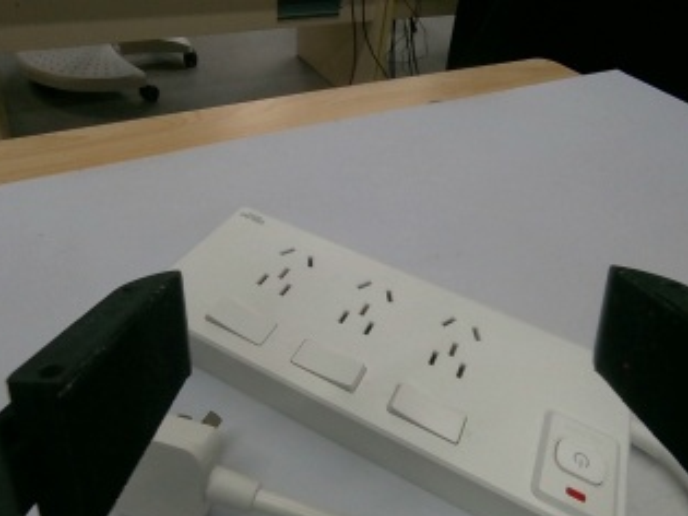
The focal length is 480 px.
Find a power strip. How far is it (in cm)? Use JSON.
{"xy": [440, 388], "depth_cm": 19.5}
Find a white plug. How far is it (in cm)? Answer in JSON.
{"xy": [180, 482], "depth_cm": 15.7}
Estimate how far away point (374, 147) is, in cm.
38.0
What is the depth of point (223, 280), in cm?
22.7
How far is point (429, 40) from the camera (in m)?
1.931
